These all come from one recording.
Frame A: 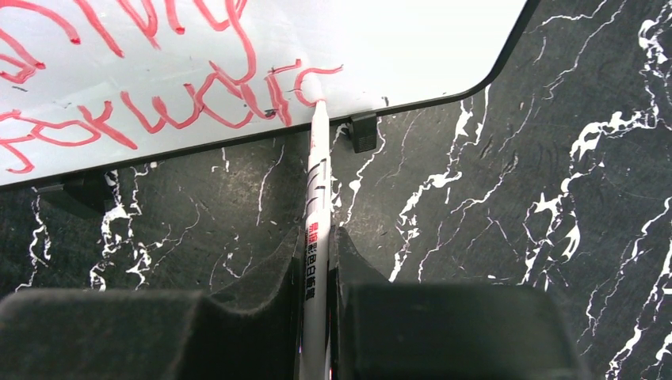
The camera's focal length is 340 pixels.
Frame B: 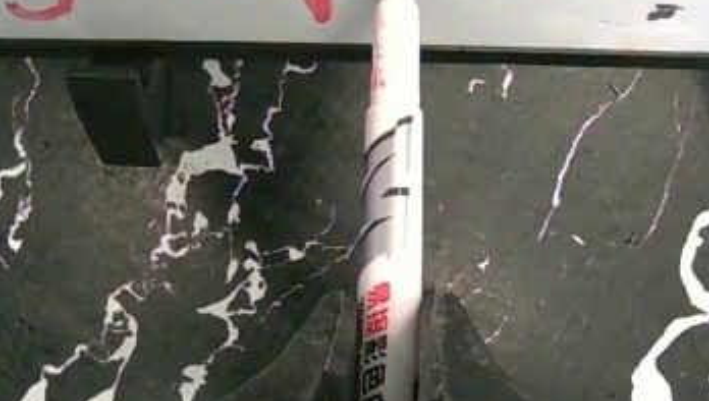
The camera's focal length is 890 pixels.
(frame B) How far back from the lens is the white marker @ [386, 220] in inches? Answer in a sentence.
That's 5.6 inches.
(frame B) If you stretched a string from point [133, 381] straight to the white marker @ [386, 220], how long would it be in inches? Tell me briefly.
About 4.6 inches.
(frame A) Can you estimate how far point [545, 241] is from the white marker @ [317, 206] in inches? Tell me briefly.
About 7.7 inches apart.
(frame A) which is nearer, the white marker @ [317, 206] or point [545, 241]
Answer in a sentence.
I'd say the white marker @ [317, 206].
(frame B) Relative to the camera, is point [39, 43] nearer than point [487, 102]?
yes
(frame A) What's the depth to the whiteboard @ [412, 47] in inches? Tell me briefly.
5.1 inches, roughly.
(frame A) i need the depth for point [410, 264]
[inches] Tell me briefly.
9.4 inches from the camera.
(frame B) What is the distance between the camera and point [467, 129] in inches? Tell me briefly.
Looks like 8.7 inches.
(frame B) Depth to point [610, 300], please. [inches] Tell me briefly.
Somewhere near 9.2 inches.
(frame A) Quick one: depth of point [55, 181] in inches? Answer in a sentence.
That's 7.1 inches.
